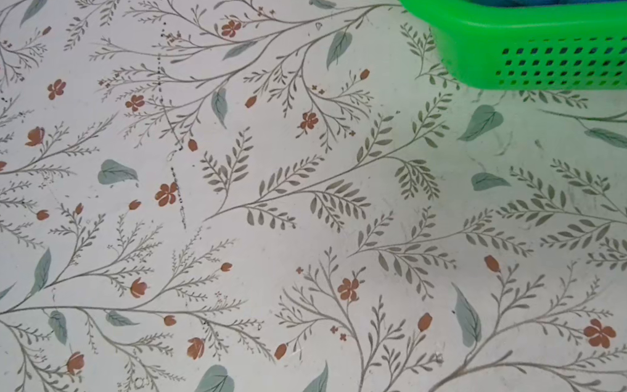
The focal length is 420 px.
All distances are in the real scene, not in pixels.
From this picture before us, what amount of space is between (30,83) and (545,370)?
1.384ft

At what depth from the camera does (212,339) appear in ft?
0.839

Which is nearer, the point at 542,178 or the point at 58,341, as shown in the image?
the point at 542,178

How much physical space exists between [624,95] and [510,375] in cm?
17.9

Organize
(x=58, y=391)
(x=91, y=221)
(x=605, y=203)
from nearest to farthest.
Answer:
(x=605, y=203) < (x=58, y=391) < (x=91, y=221)

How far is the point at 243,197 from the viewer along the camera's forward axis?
28.4 centimetres

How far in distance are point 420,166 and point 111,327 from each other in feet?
0.707

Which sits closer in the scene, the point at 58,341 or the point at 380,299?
the point at 380,299

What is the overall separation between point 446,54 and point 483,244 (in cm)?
11.1

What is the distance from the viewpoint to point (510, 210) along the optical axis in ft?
0.773

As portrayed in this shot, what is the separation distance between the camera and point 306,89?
0.302 meters

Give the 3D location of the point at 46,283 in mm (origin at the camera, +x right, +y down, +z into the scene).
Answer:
(-174, 54, 298)

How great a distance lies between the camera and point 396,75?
0.287m

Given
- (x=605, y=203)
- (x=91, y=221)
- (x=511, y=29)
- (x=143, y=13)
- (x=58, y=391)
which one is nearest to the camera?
(x=511, y=29)

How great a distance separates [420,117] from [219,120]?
0.144 metres

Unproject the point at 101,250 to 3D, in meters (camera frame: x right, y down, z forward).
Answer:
(-0.139, 0.035, 0.296)

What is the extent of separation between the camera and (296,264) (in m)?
0.259

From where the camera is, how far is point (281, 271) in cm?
25.9

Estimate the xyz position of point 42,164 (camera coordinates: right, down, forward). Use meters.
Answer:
(-0.198, -0.022, 0.335)

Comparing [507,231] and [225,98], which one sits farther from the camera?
[225,98]

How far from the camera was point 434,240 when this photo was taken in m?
0.241

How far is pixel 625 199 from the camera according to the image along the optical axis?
0.221m

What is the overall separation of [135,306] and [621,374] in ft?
0.925
